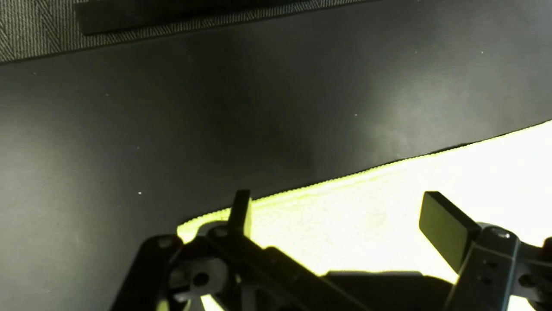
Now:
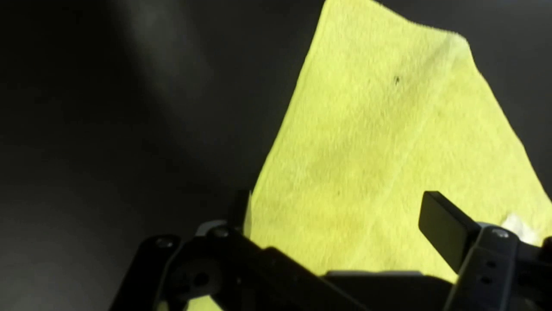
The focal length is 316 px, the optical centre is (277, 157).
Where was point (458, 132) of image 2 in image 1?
out of view
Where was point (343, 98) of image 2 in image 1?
hidden
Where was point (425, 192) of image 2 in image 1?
on the gripper
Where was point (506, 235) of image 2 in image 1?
on the gripper
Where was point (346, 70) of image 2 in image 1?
hidden
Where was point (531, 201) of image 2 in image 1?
out of view
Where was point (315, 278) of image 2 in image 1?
on the gripper
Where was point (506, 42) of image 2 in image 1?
out of view
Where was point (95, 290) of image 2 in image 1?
out of view
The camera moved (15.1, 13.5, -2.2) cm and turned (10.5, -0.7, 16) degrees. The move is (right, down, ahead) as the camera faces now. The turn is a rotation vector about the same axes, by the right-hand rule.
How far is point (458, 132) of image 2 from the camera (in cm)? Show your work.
In image 1: out of view, so can't triangulate
Depth by eye ≈ 27.9 cm
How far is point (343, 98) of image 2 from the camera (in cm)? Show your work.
In image 1: hidden, so can't triangulate
Depth by eye ≈ 26.1 cm
